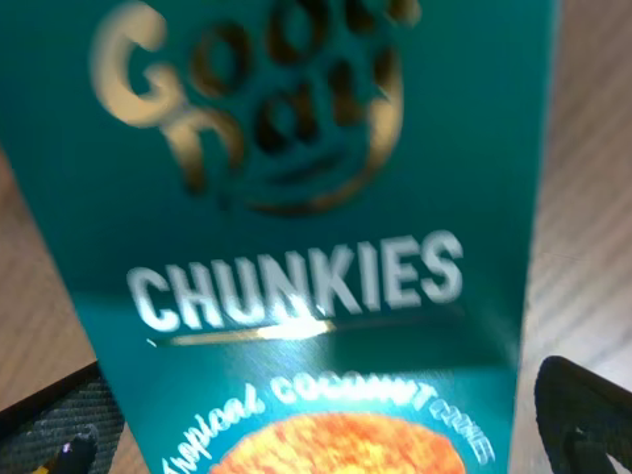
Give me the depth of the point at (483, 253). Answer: About 6.5 cm from the camera.
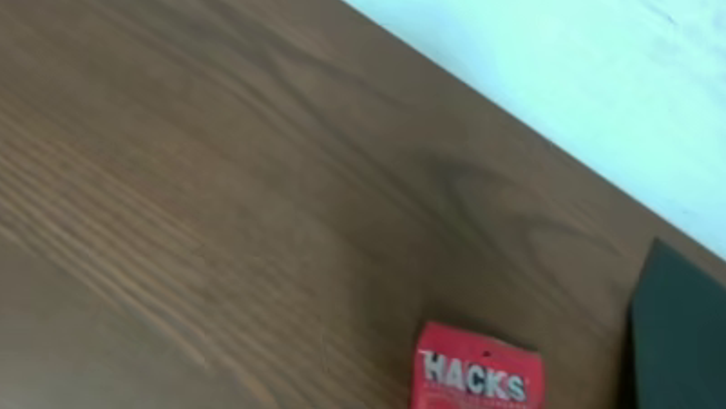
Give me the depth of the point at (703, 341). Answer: About 54.0 cm from the camera.
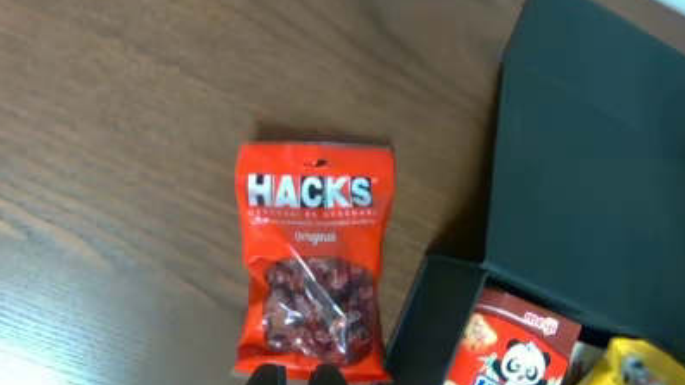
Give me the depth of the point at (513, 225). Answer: About 37.2 cm from the camera.
